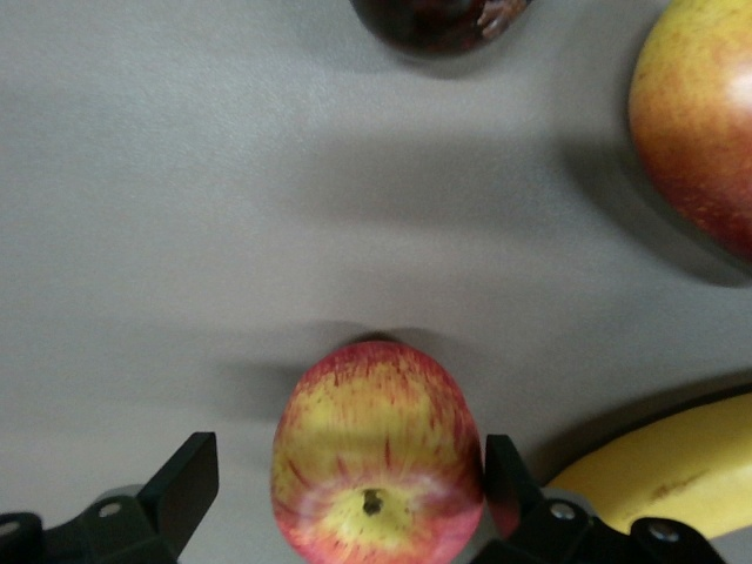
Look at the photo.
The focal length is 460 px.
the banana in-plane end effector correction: 4.8 inches to the right, 0.2 inches down.
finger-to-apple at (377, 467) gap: 1.5 inches.
